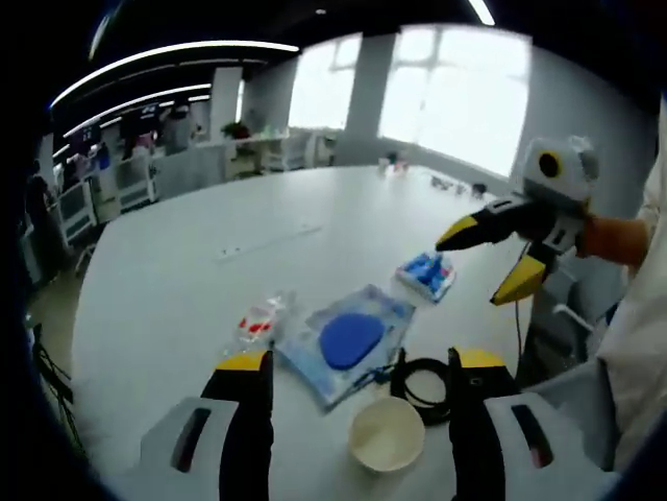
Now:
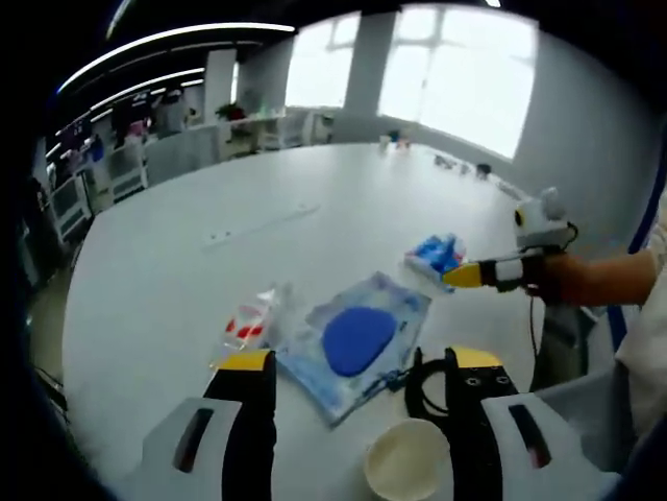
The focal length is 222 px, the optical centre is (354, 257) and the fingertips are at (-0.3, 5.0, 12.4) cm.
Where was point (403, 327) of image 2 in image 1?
[390, 331]
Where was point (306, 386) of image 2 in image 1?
[305, 375]
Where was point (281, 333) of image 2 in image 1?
[285, 332]
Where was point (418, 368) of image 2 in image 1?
[402, 366]
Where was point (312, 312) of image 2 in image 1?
[311, 316]
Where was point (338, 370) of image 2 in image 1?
[332, 363]
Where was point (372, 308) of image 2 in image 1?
[364, 314]
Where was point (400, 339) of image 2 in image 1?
[387, 341]
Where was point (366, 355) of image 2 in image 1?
[357, 353]
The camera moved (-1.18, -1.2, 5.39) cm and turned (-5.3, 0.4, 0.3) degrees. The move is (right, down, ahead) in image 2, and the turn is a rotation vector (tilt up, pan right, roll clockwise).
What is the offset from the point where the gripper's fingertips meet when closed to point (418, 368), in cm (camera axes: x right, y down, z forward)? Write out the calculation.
In image 1: (402, 366)
Lens distortion: too large to triangulate
Estimated depth ≈ 23.6 cm
Right of the camera ≈ 7.8 cm
Down from the camera ≈ 13.5 cm
From the fingertips = (right, down, depth) - fingertips = (7.8, 13.5, 23.6) - (-0.3, 5.0, 12.4) = (8.1, 8.5, 11.2) cm
If I closed now, would that point be between the fingertips? no
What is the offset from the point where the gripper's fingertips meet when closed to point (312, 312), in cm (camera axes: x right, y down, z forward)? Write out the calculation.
In image 1: (311, 316)
Lens distortion: small
Without the rotation = (311, 316) rotated by (5.3, -0.4, -0.3) degrees = (311, 295)
Shift in y = 295 - 312 = -17 px
Pixels from centre = 295 - 257 = 38 px
Depth = (focal length × move down - pixels from centre × move ahead) / shift = (222 × (-1.2) - 38 × 5.39) / (-17) = (-266.4 - 204.82) / (-17) = -471.22 / (-17) = 27.7 cm
Right of the camera ≈ -5.4 cm
Down from the camera ≈ 7.1 cm
From the fingertips = (right, down, depth) - fingertips = (-5.4, 7.1, 27.7) - (-0.3, 5.0, 12.4) = (-5.1, 2.1, 15.3) cm
If I closed now, would that point be between the fingertips? no
